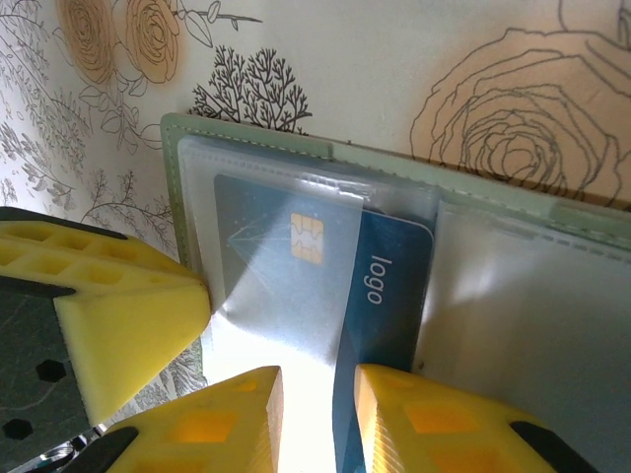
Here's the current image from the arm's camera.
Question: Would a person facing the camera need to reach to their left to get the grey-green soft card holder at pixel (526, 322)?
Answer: yes

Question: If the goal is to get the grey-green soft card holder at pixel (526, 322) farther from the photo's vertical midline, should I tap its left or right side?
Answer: left

